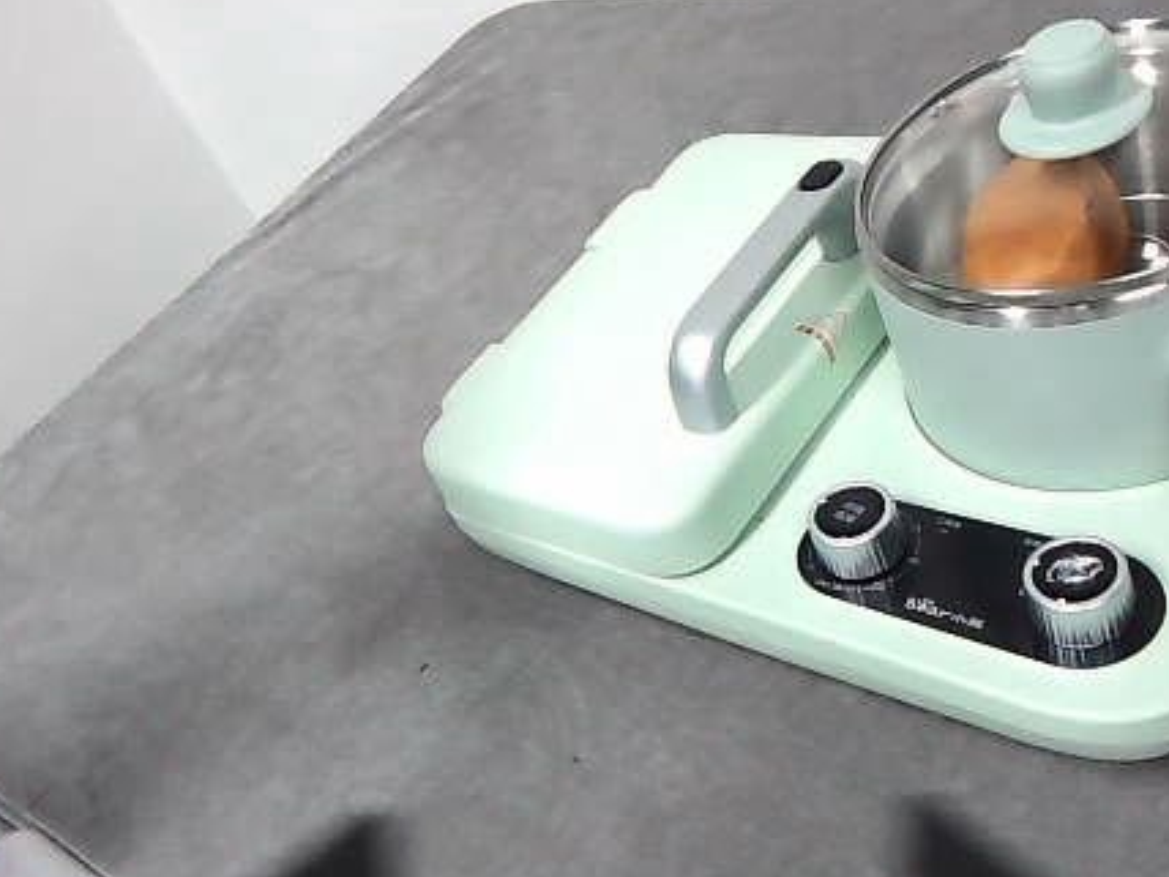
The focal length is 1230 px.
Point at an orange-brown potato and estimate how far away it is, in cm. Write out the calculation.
Location: (1044, 225)
Endpoints: (968, 221), (1126, 221)
Apparent span = 1126 − 968 = 158 px
Real span ≈ 5.3 cm
Depth = focal length × real span / apparent span = 1230 × 5.3 / 158 = 41.3 cm
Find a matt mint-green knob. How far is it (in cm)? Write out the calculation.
Location: (1082, 102)
Endpoints: (1025, 43), (1099, 149)
Apparent span = √((1099 − 1025)² + (149 − 43)²) = 129 px
Real span ≈ 4.1 cm
Depth = focal length × real span / apparent span = 1230 × 4.1 / 129 = 39.1 cm
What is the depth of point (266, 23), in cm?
131.7
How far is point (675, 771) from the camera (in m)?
0.50
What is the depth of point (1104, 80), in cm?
39.3
